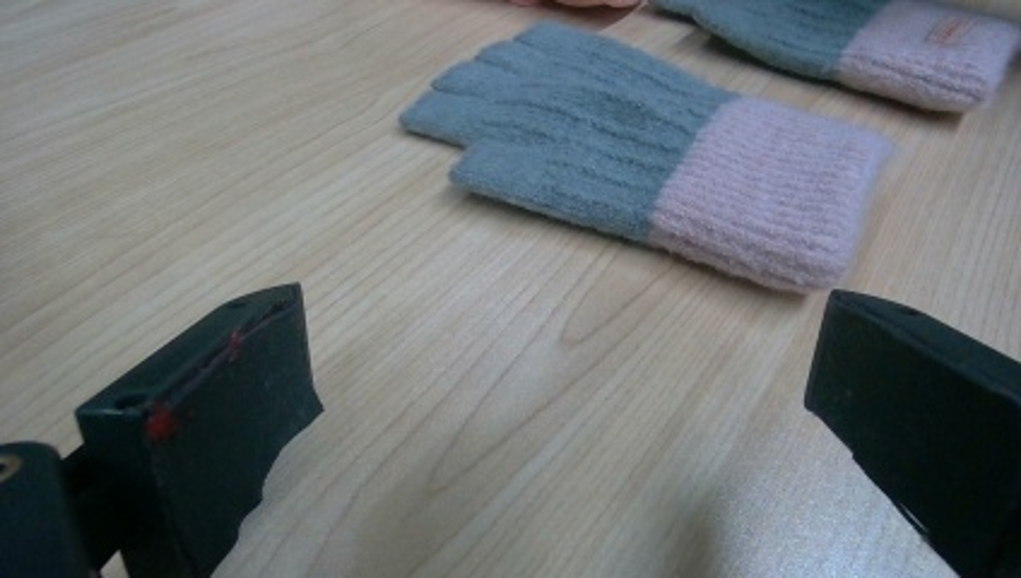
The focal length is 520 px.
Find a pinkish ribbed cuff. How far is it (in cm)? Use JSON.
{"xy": [759, 213], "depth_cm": 14.7}
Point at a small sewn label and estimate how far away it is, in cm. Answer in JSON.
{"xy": [954, 27], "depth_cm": 22.0}
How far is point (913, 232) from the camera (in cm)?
16.7
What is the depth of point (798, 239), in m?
0.141
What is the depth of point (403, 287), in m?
0.152
